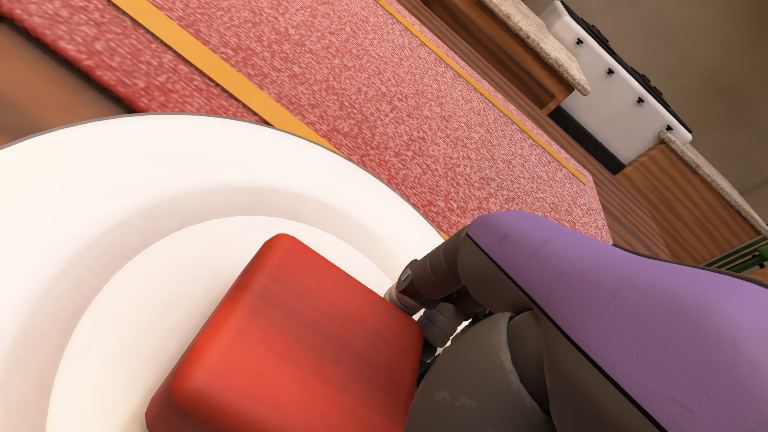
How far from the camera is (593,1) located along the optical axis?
3.163 meters

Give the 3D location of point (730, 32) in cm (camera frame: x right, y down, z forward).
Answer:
(264.7, -140.2, 305.2)

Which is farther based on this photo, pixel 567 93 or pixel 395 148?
pixel 567 93

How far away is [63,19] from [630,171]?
8.536 feet

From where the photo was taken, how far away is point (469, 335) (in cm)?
8.5

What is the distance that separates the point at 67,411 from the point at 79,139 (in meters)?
0.094

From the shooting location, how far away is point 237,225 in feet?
0.602

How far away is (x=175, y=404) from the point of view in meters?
0.100

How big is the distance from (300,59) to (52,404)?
1.138ft

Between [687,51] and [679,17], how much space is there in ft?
0.926

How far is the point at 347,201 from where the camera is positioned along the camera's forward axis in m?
0.225

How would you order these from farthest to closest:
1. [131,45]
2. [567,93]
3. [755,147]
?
[755,147] > [567,93] > [131,45]

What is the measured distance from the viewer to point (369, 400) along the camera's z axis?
12.7 cm

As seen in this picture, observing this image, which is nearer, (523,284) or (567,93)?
(523,284)

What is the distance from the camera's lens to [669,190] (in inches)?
90.19

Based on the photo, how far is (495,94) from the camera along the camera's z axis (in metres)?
0.737

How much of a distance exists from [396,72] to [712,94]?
397.2 centimetres

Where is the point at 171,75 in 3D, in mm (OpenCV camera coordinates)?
(-146, -96, 274)

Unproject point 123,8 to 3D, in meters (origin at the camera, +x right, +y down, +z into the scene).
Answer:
(-0.183, -0.146, 0.281)

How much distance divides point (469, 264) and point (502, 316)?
0.097 feet

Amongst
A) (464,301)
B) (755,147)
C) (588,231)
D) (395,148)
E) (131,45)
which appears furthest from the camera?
(755,147)

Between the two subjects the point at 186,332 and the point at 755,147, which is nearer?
the point at 186,332

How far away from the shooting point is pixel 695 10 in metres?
3.032
